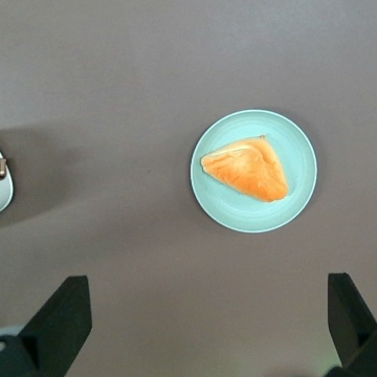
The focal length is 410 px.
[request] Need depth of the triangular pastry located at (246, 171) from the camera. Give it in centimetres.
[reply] Looks like 61.4 centimetres.
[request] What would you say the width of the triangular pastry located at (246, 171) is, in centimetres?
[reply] Looks like 9.9 centimetres.
